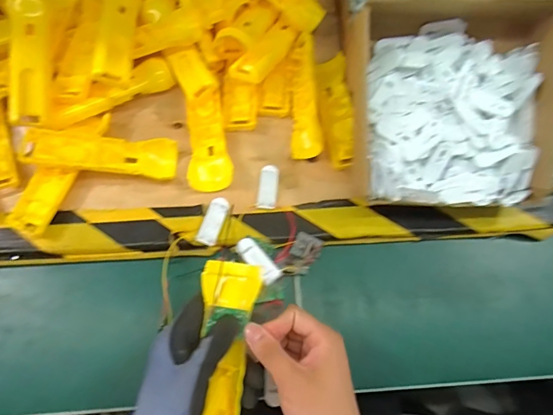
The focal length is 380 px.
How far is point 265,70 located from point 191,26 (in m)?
0.108

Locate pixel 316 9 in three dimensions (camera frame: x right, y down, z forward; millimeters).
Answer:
(54, -264, 511)

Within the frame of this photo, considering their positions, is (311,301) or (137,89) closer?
(311,301)

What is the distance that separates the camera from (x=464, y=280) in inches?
17.45

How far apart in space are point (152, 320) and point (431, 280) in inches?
12.44

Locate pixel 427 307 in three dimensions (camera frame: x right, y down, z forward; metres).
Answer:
(0.169, 0.112, 0.430)

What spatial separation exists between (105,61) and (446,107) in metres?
0.381

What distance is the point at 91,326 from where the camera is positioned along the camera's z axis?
1.370 ft

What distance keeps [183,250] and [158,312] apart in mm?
72

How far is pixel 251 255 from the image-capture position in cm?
41.3

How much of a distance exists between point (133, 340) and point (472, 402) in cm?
105.1

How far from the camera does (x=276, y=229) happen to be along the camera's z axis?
446 millimetres

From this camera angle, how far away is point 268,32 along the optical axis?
1.633 feet

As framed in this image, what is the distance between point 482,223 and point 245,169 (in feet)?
0.951

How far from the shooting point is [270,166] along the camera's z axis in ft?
1.548

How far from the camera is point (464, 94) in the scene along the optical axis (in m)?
0.418

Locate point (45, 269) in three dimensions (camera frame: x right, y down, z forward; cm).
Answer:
(-26.2, 7.0, 43.6)

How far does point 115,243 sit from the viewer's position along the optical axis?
0.432 metres

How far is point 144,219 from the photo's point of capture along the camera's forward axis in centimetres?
44.2

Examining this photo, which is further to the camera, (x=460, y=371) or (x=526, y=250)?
(x=526, y=250)

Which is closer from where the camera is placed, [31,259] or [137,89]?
[31,259]
